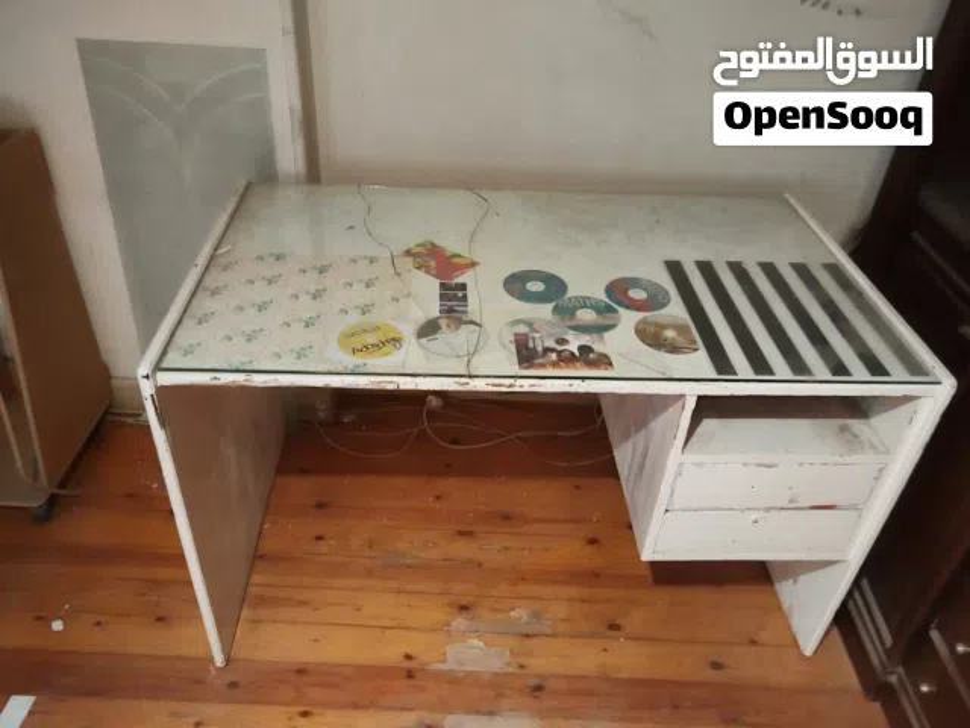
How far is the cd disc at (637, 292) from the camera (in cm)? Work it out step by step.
Edges: (605, 287), (670, 301)
True size ≈ 12.3 cm
Size in pixels = √((670 - 605)² + (301 - 287)²) = 66 px
Focal length ≈ 730 px
Depth = focal length · true size / size in pixels = 730 · 12.3 / 66 = 136.0 cm
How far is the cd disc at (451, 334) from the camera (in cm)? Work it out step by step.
Edges: (415, 331), (486, 339)
True size ≈ 11.7 cm
Size in pixels = √((486 - 415)² + (339 - 331)²) = 71 px
Depth = focal length · true size / size in pixels = 730 · 11.7 / 71 = 120.3 cm
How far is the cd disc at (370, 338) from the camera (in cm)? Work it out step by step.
Edges: (336, 340), (405, 340)
True size ≈ 11.2 cm
Size in pixels = 405 - 336 = 69 px
Depth = focal length · true size / size in pixels = 730 · 11.2 / 69 = 118.5 cm
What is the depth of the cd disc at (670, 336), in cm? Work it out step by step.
Edges: (634, 329), (697, 339)
True size ≈ 10.9 cm
Size in pixels = √((697 - 634)² + (339 - 329)²) = 64 px
Depth = focal length · true size / size in pixels = 730 · 10.9 / 64 = 124.3 cm
